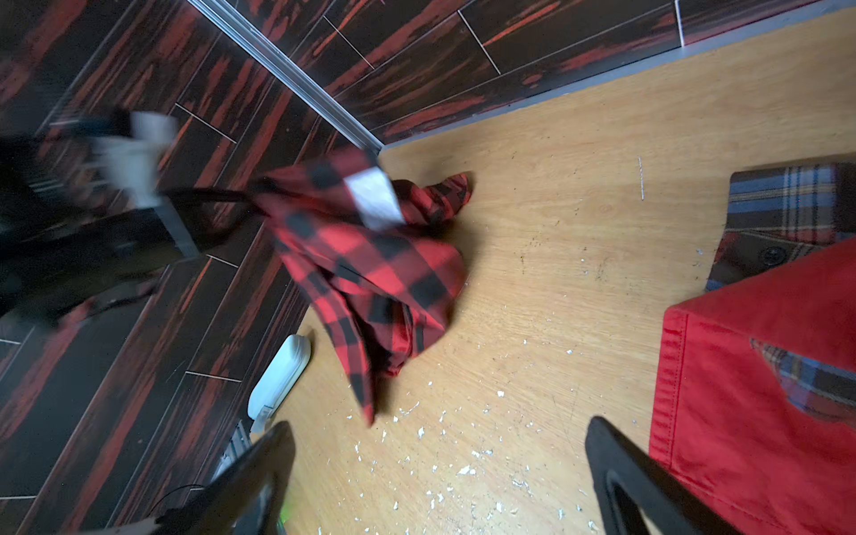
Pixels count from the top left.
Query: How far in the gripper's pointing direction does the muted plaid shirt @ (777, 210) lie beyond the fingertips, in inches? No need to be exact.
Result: Estimated 6 in.
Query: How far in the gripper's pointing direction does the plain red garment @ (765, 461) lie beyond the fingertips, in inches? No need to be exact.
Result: Estimated 2 in.
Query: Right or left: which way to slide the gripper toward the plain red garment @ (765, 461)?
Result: Right, I think.
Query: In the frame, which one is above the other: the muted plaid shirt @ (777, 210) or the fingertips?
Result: In the frame, the muted plaid shirt @ (777, 210) is above the fingertips.
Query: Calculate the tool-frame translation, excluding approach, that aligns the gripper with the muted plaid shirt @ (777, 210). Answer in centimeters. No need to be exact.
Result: Shift 25 cm to the right and 2 cm up.
